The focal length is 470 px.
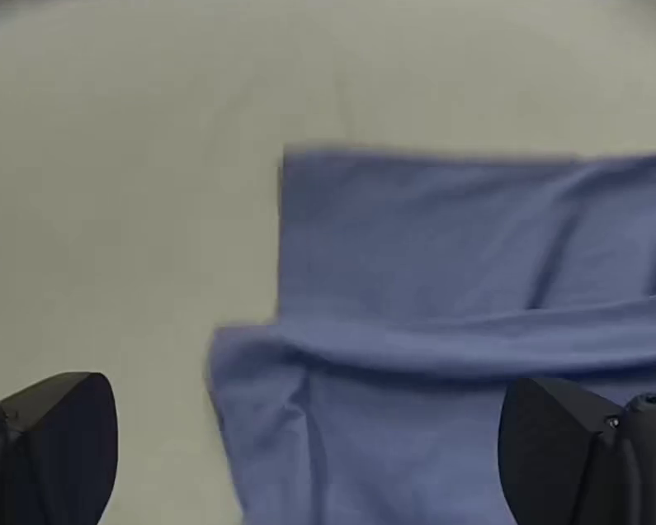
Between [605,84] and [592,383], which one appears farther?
[605,84]

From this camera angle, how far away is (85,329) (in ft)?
0.882

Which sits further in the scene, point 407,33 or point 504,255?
point 407,33

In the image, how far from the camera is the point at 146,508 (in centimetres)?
20.2

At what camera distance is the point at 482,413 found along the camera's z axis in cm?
23.2

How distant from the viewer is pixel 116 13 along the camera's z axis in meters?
0.680

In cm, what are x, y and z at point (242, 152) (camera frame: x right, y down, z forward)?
(-7.4, -9.4, 39.0)

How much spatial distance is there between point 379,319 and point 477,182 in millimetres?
153

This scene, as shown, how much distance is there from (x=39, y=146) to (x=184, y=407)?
1.075ft

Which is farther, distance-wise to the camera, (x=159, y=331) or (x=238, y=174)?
(x=238, y=174)

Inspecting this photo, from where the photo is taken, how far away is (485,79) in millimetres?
481

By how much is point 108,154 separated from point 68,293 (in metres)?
0.161

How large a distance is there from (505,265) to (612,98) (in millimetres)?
326

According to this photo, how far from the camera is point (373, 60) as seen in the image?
51.1cm

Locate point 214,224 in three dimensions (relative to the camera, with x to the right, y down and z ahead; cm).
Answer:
(-8.1, -2.6, 33.1)

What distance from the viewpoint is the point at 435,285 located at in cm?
29.2

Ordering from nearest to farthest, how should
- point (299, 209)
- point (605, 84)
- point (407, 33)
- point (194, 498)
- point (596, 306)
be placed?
point (194, 498)
point (596, 306)
point (299, 209)
point (605, 84)
point (407, 33)

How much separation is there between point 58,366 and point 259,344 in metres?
0.124

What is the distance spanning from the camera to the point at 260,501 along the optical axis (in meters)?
0.206

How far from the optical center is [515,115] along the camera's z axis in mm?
429

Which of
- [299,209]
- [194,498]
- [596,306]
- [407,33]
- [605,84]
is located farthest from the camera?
[407,33]

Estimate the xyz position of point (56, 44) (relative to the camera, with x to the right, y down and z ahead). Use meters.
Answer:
(-0.429, -0.326, 0.596)

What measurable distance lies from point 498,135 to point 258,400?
315 mm
